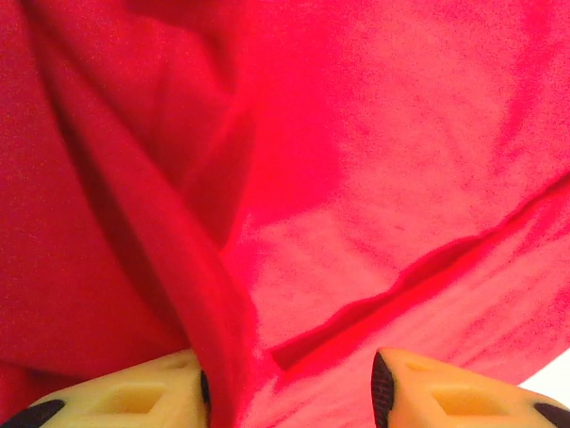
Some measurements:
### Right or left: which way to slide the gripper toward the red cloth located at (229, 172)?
Left.

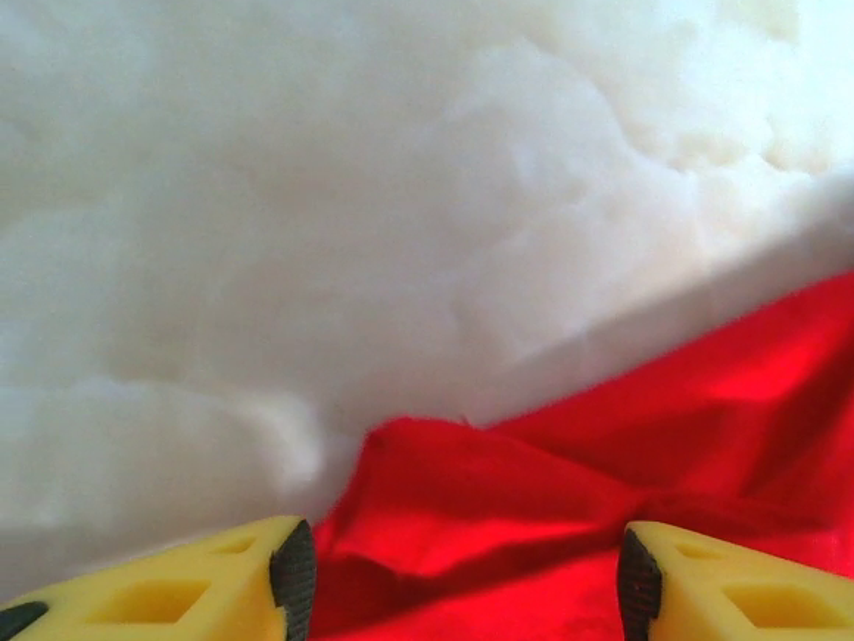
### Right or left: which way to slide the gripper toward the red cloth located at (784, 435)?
Right.

